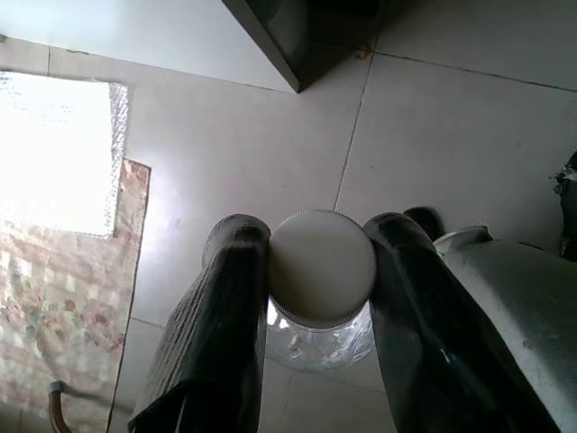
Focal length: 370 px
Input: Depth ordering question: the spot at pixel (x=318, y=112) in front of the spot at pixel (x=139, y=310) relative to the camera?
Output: yes
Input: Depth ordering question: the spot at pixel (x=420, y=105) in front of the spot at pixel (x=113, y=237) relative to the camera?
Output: yes
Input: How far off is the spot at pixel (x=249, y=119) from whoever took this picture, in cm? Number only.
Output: 63.1
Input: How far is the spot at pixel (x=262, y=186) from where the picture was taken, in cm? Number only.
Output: 65.1
